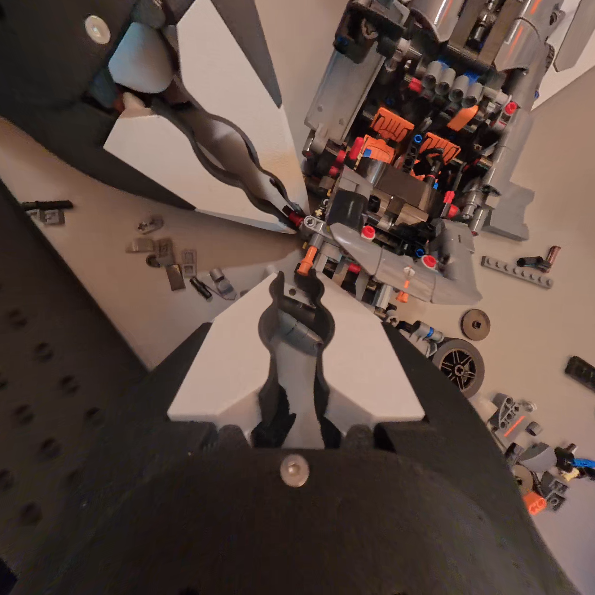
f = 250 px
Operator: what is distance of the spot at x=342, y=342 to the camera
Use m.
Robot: 0.086m
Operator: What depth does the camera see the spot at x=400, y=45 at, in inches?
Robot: 5.0in
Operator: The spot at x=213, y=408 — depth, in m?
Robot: 0.064m
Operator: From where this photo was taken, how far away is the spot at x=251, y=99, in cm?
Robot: 10.4cm
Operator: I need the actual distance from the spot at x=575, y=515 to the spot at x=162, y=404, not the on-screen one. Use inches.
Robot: 12.5in
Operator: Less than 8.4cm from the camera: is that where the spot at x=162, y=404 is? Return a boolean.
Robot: True
